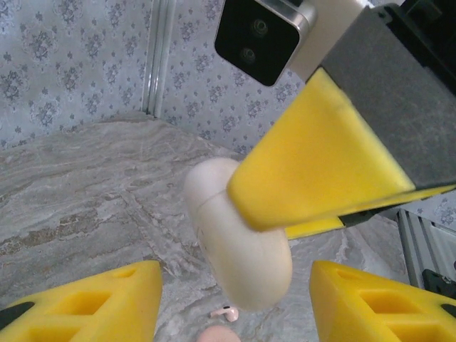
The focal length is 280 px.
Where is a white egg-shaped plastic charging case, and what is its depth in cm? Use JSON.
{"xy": [246, 249], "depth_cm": 7.0}
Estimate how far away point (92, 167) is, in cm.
50.1
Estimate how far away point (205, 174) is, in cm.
8.0
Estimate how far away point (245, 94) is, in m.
0.725
